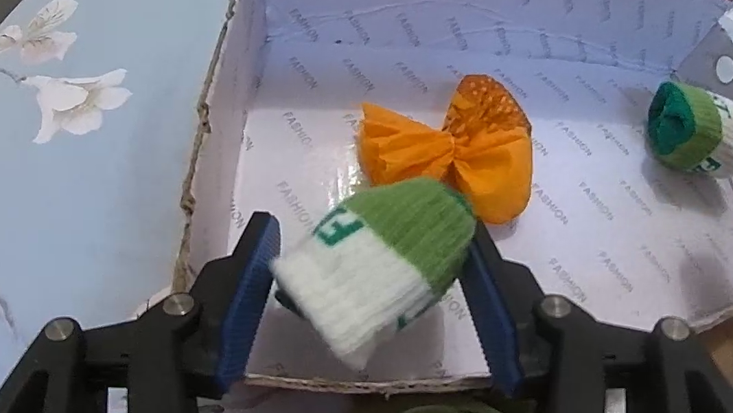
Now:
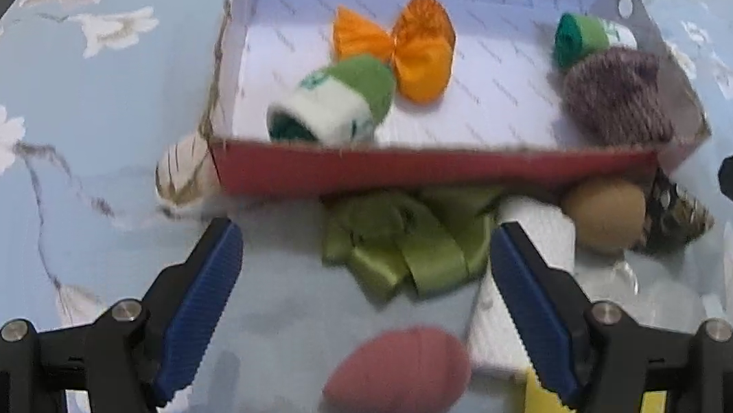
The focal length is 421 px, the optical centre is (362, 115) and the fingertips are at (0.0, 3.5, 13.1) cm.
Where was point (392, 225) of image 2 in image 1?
out of view
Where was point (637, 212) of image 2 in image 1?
out of view
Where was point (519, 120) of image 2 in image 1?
[615, 243]
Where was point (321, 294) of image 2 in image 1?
out of view
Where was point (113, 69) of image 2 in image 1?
[68, 164]
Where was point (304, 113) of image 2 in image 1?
[321, 309]
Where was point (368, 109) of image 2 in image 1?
[425, 286]
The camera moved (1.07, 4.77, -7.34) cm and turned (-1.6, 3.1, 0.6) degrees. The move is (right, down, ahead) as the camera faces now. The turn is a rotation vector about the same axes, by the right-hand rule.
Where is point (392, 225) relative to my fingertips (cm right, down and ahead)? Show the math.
Match in image 1: out of view, so can't triangulate
Estimated depth ≈ 17.8 cm
Right of the camera ≈ 1.3 cm
Down from the camera ≈ 4.8 cm
Offset = (right, down, depth) - fingertips = (1.3, 4.8, 17.8) - (0.0, 3.5, 13.1) = (1.3, 1.3, 4.7) cm
Would closing now pinch that exact spot? no
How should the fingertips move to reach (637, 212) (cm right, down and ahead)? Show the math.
Match in image 1: out of view, so can't triangulate
Estimated depth ≈ 17.8 cm
Right of the camera ≈ 14.1 cm
Down from the camera ≈ 5.0 cm
Offset = (right, down, depth) - fingertips = (14.1, 5.0, 17.8) - (0.0, 3.5, 13.1) = (14.1, 1.5, 4.7) cm
Would closing now pinch that exact spot? no
